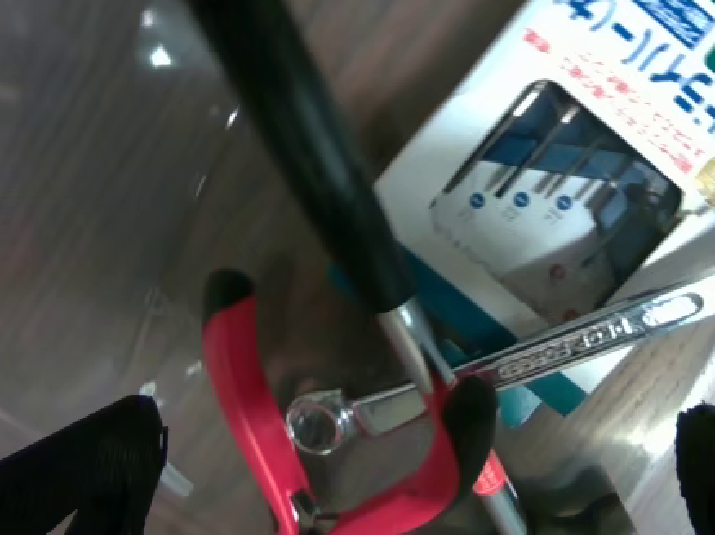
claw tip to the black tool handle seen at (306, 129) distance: 5.9cm
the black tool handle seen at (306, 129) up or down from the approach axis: up
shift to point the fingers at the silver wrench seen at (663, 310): 5.5cm to the right, then 0.6cm up
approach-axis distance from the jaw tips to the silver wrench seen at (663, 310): 3.0cm
